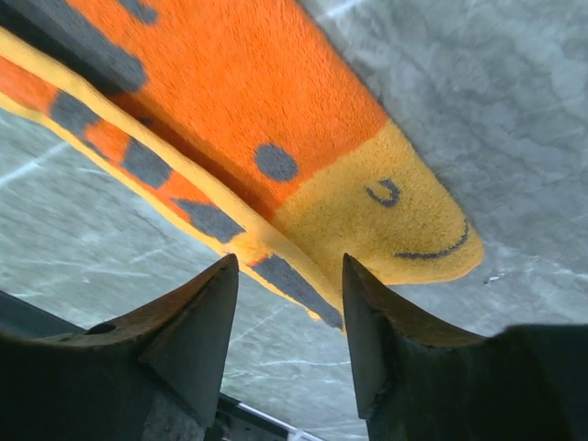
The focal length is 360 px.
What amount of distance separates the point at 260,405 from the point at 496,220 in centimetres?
30.0

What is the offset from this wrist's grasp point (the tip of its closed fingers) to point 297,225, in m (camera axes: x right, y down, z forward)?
(0.003, -0.015, 0.026)

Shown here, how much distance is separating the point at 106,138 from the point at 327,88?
0.305 feet

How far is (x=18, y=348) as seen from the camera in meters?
0.040

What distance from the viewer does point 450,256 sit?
0.170 m

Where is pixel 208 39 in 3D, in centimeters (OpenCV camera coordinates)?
(-3.3, -6.3, 12.6)

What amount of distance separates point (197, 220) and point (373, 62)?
10.5cm

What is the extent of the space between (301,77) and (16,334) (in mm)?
349

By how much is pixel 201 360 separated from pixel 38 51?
0.401 ft

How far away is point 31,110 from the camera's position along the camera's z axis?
14.9cm

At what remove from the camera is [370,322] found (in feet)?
0.281

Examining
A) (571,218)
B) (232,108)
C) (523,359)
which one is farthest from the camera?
(571,218)

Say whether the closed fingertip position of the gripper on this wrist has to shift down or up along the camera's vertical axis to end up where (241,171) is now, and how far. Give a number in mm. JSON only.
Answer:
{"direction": "up", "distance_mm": 39}

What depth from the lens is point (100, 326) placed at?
0.079 metres

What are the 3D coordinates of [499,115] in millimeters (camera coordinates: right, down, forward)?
(75, -39, 136)

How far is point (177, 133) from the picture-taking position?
152mm

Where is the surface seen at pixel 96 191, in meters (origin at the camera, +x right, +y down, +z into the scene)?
(-0.109, -0.014, 0.190)

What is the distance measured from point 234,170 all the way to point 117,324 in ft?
0.306

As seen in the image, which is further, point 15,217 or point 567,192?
point 15,217

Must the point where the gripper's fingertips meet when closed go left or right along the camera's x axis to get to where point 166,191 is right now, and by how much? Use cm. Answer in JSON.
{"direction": "left", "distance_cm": 5.6}

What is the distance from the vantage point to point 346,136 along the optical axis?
14.2 cm

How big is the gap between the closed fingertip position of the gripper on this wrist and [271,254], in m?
0.024

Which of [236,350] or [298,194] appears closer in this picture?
[298,194]

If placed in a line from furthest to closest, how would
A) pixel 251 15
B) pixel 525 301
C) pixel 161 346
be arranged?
pixel 525 301
pixel 251 15
pixel 161 346

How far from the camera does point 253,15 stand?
0.390ft

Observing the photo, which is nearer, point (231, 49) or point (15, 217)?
point (231, 49)

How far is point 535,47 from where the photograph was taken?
0.391 feet
